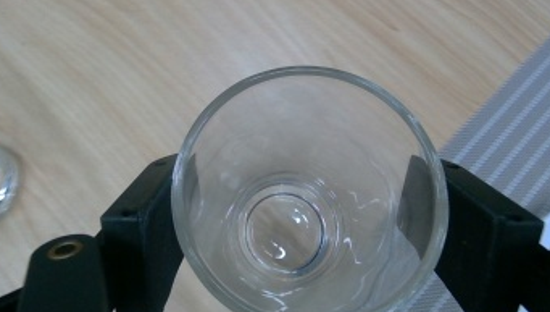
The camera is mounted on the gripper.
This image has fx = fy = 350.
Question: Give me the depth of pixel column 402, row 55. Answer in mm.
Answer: 275 millimetres.

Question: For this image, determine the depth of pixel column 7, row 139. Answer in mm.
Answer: 230 millimetres.

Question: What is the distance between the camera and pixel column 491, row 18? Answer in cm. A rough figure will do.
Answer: 29 centimetres.

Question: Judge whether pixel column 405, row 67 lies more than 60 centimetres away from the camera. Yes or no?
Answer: No.

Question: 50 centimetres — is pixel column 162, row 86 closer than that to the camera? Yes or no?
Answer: Yes.

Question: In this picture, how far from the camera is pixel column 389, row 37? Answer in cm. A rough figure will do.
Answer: 28 centimetres.

